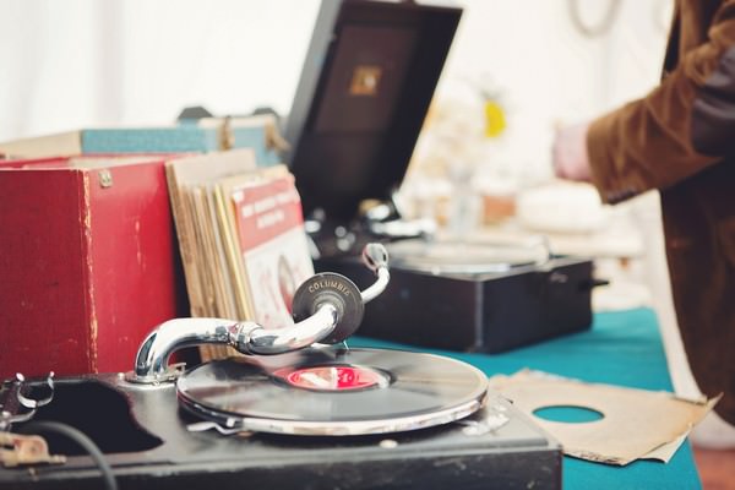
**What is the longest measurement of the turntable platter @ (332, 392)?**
~22.4 cm

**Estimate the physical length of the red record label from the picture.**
~8.8 cm

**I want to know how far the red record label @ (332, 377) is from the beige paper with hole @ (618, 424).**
~40.2 cm

